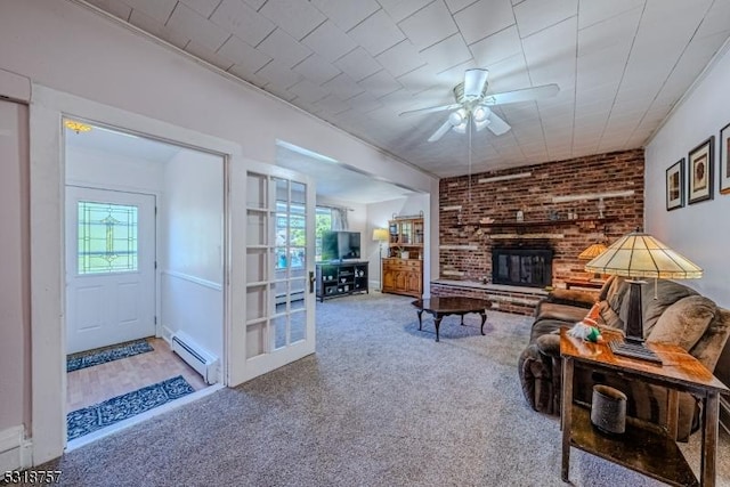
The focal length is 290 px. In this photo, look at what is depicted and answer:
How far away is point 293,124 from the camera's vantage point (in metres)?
2.96

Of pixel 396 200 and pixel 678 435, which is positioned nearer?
pixel 678 435

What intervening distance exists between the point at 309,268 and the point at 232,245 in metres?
0.88

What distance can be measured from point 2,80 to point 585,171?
20.6ft

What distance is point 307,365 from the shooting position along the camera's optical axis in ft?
9.49

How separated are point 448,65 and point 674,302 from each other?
2319mm

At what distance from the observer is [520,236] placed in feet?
17.4

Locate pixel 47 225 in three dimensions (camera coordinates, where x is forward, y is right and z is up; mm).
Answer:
(1616, -1744, 100)

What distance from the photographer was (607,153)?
14.8 feet

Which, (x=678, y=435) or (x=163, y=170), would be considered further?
(x=163, y=170)

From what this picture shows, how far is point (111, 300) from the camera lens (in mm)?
3715

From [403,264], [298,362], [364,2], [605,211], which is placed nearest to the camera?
[364,2]

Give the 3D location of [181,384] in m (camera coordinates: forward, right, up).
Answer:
(2.75, -1.71, -1.32)

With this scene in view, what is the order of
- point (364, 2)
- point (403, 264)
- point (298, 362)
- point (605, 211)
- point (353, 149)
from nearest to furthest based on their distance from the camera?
point (364, 2), point (298, 362), point (353, 149), point (605, 211), point (403, 264)

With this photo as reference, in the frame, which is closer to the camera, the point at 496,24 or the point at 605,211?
the point at 496,24

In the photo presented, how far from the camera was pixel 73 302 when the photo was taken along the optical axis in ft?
11.3

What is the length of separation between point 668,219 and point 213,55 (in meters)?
4.78

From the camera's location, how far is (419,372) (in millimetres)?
2762

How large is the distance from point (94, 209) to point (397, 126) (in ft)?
12.6

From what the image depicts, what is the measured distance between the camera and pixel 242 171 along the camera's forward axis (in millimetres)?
2508

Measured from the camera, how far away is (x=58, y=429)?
168 centimetres

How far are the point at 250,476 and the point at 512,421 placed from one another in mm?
1688

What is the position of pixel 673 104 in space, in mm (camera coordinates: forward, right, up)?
(2881, 3019, 1362)
